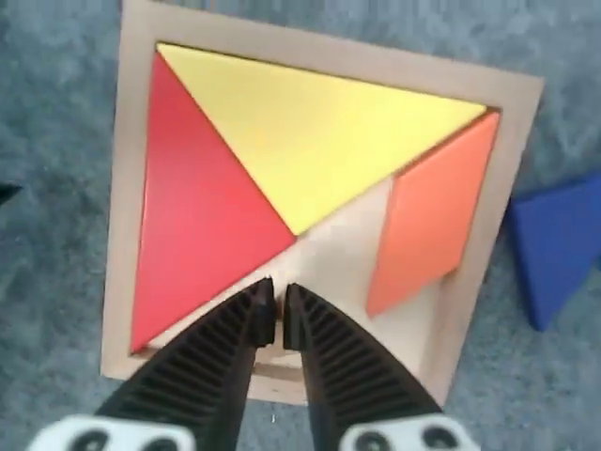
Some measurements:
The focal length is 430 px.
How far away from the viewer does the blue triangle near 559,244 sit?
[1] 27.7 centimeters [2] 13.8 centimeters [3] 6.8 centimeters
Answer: [2] 13.8 centimeters
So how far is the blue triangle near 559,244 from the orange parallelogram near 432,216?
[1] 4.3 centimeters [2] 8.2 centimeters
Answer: [1] 4.3 centimeters
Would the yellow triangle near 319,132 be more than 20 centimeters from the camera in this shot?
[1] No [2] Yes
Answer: [1] No
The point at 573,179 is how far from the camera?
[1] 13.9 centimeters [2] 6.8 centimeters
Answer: [1] 13.9 centimeters
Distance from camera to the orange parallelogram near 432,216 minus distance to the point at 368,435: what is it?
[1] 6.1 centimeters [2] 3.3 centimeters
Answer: [1] 6.1 centimeters
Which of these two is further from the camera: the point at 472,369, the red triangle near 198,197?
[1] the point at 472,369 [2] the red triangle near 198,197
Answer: [1] the point at 472,369
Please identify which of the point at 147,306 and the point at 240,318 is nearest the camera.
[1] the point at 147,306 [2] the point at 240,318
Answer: [2] the point at 240,318
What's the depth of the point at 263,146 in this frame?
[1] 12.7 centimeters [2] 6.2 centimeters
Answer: [1] 12.7 centimeters
